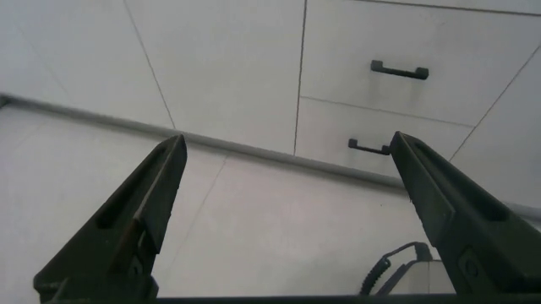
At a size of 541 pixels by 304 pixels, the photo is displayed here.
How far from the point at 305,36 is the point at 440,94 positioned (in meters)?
0.293

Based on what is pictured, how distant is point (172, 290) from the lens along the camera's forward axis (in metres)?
0.685

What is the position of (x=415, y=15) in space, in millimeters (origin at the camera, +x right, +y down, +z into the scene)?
(246, -237, 459)

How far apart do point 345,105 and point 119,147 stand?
0.787 m

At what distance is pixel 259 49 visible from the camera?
1.933 feet

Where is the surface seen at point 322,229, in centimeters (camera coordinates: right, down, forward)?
(15.0, 20.5, 78.0)

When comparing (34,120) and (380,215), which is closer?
(380,215)

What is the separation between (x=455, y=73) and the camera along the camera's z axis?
0.510 meters

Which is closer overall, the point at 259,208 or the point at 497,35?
the point at 497,35

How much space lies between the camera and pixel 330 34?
523mm

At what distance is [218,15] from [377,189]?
66.1cm

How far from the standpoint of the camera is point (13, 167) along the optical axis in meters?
0.922

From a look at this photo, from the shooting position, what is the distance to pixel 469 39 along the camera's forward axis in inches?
18.21

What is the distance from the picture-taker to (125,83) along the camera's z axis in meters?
0.791

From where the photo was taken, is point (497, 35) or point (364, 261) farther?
point (364, 261)

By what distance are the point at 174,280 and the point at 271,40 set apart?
0.617 meters

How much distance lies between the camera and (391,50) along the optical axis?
51.2 cm

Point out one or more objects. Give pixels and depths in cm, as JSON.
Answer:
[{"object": "drawer fronts", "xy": [397, 72], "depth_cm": 52.0}]
